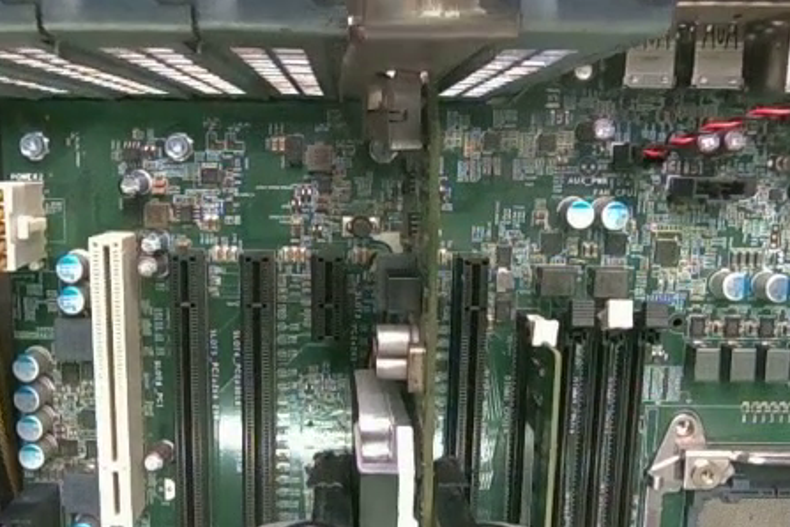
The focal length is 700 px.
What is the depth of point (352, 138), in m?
0.200
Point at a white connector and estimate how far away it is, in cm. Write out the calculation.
Location: (22, 197)
Edges: (3, 183), (11, 271)
Span in pixels = sqrt((11 - 3)**2 + (271 - 183)**2) = 88 px
Physical span ~ 2.3 cm
Depth = focal length * physical span / span in pixels = 700 * 2.3 / 88 = 18.3 cm
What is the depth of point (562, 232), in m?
0.203
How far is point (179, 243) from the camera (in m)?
0.204
